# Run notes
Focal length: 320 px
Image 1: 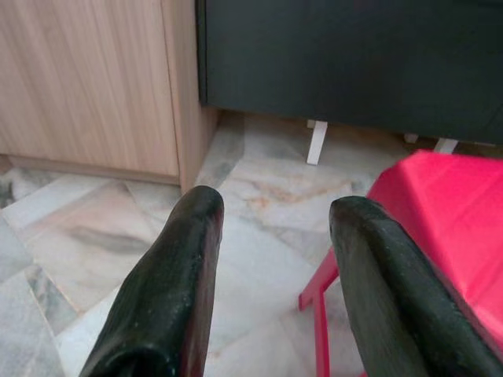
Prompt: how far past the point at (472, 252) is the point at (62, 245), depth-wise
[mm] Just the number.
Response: 486

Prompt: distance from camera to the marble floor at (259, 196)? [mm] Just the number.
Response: 967

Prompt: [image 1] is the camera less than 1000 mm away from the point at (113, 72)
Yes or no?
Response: Yes.

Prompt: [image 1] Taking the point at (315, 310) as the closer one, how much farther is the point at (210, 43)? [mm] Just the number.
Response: 184

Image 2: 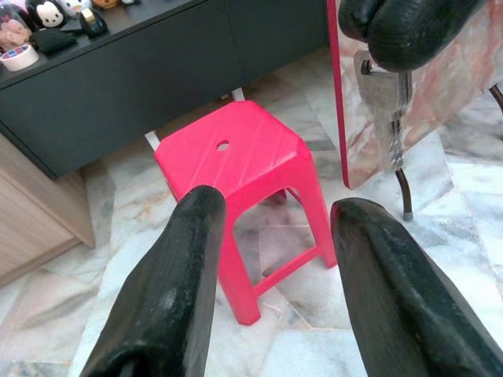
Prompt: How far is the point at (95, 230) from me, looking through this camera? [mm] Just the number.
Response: 1208

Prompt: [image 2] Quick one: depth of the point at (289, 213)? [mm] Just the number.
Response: 1062

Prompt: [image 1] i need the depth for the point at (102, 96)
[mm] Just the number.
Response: 728

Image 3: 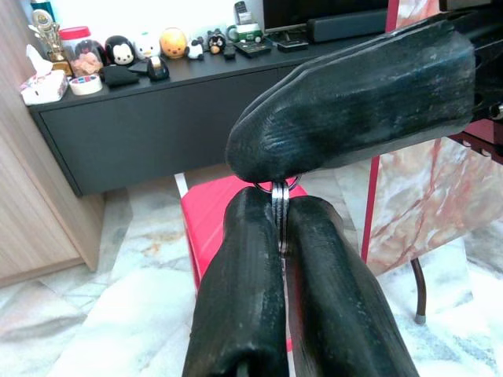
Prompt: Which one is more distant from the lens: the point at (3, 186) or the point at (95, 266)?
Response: point at (95, 266)

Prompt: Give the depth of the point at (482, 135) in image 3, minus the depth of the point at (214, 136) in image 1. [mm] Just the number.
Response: -1090

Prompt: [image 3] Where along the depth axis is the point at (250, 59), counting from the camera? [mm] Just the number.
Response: 1149

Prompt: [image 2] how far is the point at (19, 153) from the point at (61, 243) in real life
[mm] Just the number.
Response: 321

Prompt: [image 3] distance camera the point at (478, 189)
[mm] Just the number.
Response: 763

